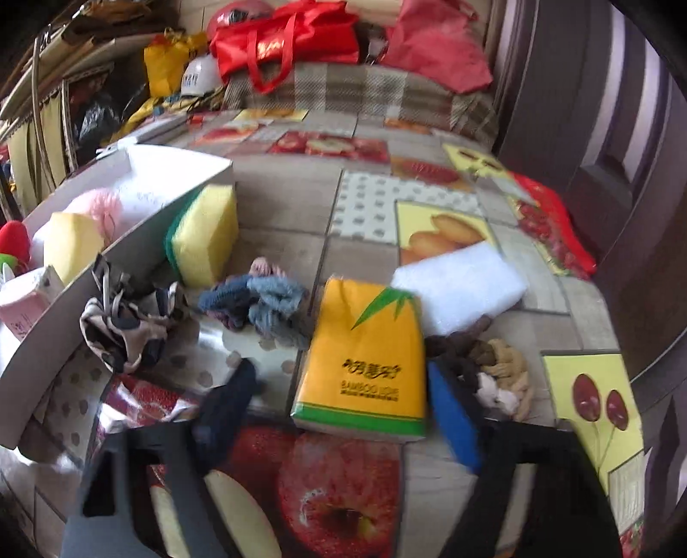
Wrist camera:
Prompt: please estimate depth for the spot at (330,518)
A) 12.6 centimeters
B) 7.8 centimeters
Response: B)

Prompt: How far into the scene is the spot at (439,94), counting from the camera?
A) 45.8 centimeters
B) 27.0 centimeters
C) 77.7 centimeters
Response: A)

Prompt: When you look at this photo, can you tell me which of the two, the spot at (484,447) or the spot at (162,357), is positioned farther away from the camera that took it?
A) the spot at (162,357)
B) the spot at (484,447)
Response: A)

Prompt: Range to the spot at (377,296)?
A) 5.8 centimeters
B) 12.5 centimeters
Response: B)

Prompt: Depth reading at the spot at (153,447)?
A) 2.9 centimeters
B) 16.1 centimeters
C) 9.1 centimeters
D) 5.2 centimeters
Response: D)

